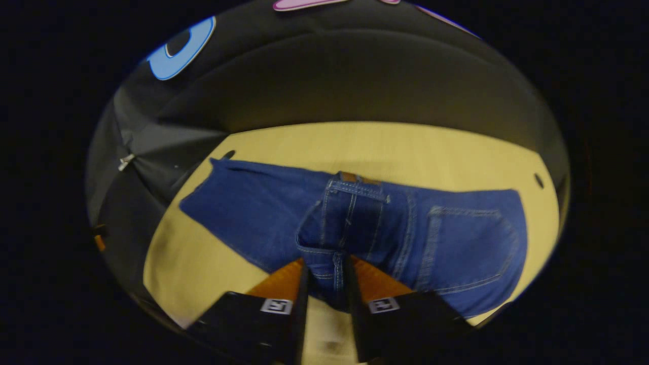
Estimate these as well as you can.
Find the distance between pixel (225,212) and the camera. 24.9 cm
Compare the depth of pixel (375,248) and pixel (351,307); which is closer to the camera? pixel (351,307)
I want to know how far pixel (444,110) is from the camera. 21.9 cm
What depth would a depth sensor at the camera report for pixel (227,251)? 20.5 cm
Let me check the distance from pixel (258,241) to pixel (227,251). 7.0 cm
